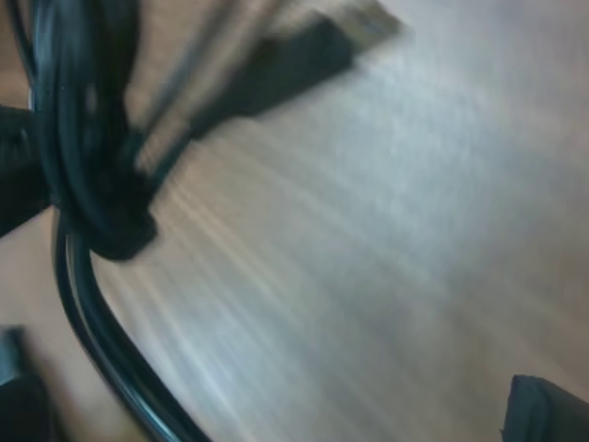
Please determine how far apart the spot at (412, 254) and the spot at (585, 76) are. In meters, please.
0.116 m.

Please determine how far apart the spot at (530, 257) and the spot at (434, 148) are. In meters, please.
0.074 m.

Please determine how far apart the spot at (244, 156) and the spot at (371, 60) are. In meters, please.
0.107 m.

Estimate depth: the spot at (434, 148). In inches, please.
10.7 in.

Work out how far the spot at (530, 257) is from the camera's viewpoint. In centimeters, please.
23.3 cm.

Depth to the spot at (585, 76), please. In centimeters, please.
23.5 cm.

